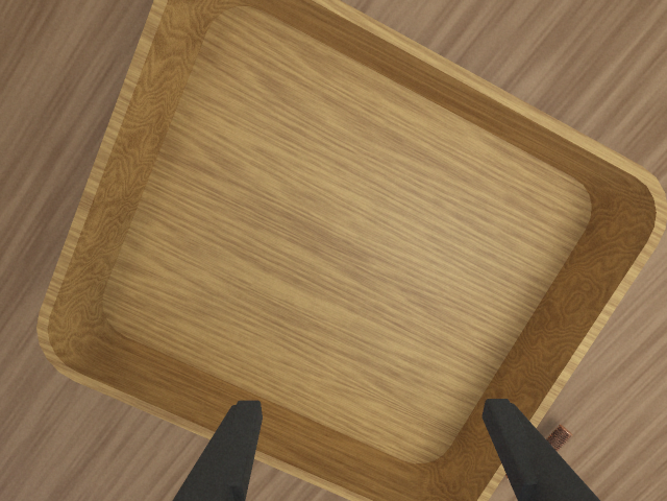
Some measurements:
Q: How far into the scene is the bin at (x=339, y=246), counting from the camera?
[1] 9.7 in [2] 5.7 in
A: [1] 9.7 in
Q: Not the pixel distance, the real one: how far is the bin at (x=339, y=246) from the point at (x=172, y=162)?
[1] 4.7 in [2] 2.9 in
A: [1] 4.7 in
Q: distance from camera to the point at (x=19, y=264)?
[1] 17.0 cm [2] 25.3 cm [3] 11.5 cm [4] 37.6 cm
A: [2] 25.3 cm
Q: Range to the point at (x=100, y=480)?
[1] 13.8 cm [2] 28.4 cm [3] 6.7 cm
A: [2] 28.4 cm
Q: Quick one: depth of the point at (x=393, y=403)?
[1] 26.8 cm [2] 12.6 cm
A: [1] 26.8 cm
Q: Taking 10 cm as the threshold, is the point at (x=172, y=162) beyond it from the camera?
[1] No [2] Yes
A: [2] Yes
